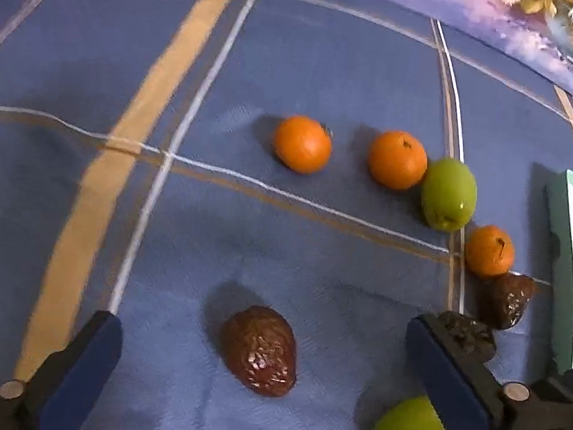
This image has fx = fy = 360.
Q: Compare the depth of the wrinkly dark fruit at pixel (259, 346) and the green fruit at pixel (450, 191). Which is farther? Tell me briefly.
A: Probably the green fruit.
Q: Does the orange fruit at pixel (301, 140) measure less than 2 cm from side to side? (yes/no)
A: no
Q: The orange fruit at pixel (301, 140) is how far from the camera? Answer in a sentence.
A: The camera is 19.6 cm from the orange fruit at pixel (301, 140).
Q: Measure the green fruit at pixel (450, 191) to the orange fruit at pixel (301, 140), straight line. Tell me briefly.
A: Around 9.5 cm.
